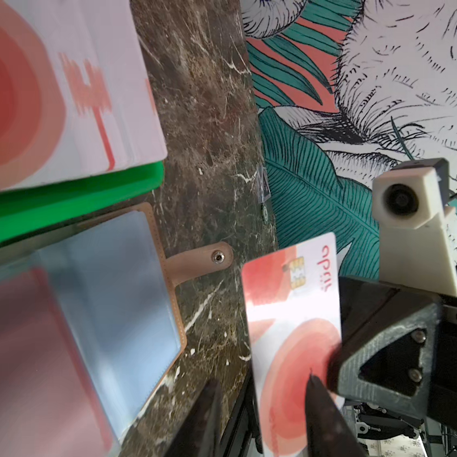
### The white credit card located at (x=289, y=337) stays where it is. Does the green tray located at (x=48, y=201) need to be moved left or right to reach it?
right

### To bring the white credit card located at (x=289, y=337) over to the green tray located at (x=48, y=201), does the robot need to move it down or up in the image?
up

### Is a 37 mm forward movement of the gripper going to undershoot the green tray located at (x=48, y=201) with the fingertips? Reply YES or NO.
NO

